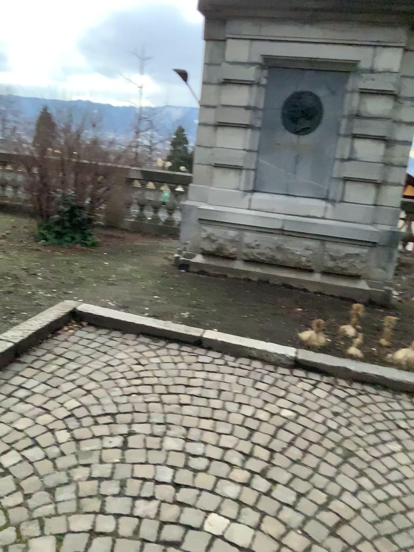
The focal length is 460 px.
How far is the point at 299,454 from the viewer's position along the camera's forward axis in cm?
236

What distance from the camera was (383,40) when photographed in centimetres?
436

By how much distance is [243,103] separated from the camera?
4793 millimetres

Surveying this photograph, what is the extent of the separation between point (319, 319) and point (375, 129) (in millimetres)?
2115

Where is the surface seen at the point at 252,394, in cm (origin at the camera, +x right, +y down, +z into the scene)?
(29, 79, 288)

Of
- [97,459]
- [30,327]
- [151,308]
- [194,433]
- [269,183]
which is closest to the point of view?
[97,459]

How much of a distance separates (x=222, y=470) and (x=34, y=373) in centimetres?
136

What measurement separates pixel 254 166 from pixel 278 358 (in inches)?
93.8

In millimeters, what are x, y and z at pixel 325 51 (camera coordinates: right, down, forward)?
(1172, -2142, 4473)

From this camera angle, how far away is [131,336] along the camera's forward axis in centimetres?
352

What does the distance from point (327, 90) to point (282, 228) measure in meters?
1.46

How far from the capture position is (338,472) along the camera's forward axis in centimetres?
227

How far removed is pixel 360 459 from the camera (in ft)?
7.84

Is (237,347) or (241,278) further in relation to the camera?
(241,278)

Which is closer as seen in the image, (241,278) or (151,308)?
(151,308)

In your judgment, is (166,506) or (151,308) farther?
(151,308)

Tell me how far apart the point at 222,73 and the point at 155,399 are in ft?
11.5

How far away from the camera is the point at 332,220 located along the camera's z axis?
478 cm

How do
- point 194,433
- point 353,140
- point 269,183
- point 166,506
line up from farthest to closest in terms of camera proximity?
point 269,183, point 353,140, point 194,433, point 166,506

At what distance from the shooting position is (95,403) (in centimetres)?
259

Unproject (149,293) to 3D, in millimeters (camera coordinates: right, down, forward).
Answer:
(-538, 218, 4266)

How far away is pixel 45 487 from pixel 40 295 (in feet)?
7.06

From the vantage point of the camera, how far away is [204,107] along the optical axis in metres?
4.88
